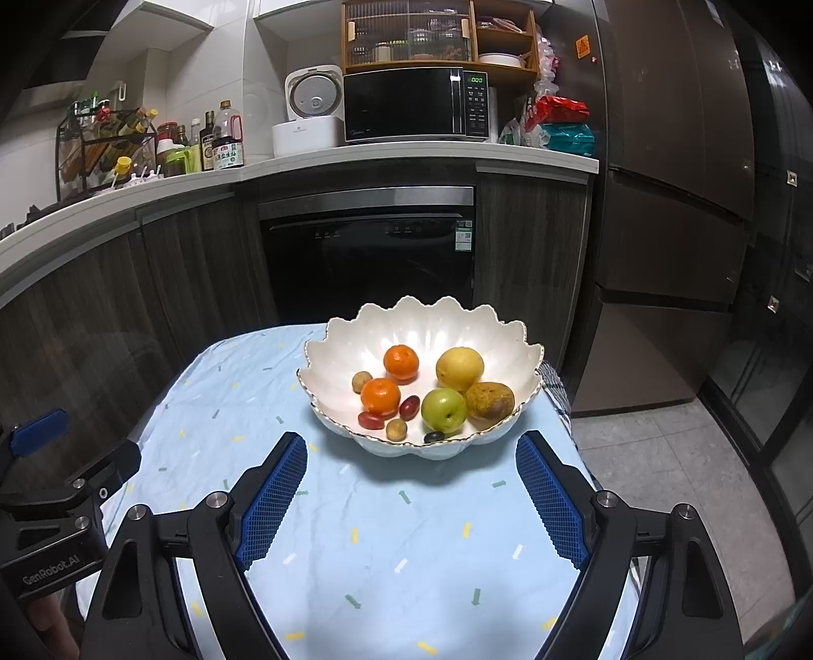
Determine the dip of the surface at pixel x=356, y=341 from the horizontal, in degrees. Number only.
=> 53
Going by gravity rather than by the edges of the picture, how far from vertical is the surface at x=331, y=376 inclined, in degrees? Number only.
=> 40
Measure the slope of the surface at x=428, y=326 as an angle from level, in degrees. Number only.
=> 52
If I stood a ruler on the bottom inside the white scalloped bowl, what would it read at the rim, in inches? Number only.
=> 2.4
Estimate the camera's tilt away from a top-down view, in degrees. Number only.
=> 61
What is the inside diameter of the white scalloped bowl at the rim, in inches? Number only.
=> 10.8
